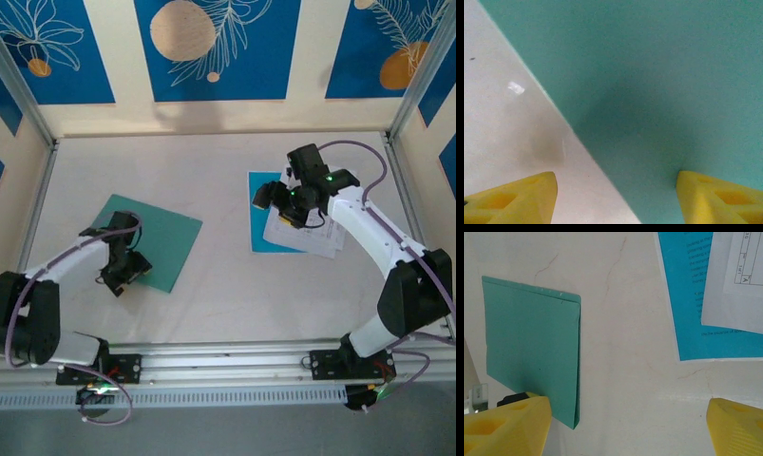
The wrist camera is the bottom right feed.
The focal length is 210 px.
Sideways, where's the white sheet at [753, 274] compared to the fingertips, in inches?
Right: 4.5 inches

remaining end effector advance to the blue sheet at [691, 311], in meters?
About 0.146 meters

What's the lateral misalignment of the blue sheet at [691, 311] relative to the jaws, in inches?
Right: 2.7 inches

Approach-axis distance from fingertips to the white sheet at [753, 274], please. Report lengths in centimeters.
About 12.4 centimeters

